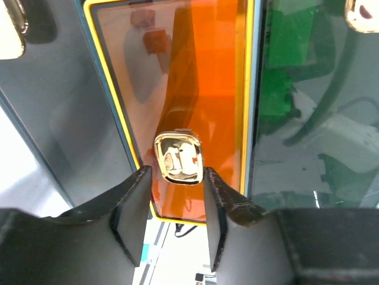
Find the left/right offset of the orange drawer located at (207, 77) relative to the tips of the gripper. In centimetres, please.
1.6 centimetres to the right
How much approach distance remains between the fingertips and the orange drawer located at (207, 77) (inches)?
0.6 inches
